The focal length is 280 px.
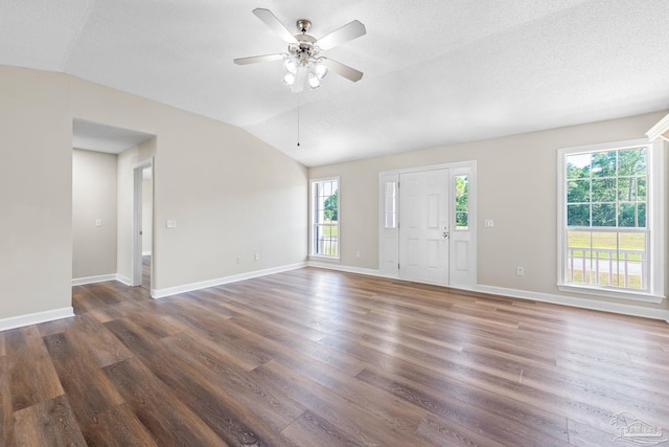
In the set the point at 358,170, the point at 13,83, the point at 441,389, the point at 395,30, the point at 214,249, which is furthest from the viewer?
the point at 358,170

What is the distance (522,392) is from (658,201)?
3.35 metres

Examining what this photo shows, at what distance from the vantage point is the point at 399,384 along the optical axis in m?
2.04

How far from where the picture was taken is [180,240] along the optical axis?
176 inches

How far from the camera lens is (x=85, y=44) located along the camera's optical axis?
9.50ft

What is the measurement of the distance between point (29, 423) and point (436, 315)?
3.58 metres

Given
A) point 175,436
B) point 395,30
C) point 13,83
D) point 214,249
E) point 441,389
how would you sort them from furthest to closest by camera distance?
point 214,249 > point 13,83 > point 395,30 > point 441,389 > point 175,436

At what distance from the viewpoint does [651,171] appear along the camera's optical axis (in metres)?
3.47

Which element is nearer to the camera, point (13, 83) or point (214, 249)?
point (13, 83)

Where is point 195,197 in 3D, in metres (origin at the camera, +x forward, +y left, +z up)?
(4.66, 2.31, 0.44)

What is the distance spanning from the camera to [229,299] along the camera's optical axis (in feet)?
13.5

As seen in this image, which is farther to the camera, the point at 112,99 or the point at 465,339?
the point at 112,99

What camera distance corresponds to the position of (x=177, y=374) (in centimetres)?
218

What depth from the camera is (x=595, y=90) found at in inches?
125

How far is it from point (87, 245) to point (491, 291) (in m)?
7.20

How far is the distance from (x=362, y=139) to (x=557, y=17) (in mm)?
3153

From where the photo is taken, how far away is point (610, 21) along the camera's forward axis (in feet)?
7.80

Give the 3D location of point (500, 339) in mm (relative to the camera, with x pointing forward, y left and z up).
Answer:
(2791, -1658, -1161)

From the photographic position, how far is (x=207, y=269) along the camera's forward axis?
4840mm

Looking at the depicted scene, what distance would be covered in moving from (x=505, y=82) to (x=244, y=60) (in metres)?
2.89

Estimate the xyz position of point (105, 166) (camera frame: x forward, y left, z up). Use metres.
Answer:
(5.36, 4.41, 1.09)

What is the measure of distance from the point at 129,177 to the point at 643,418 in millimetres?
6881

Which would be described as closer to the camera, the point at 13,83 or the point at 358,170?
the point at 13,83
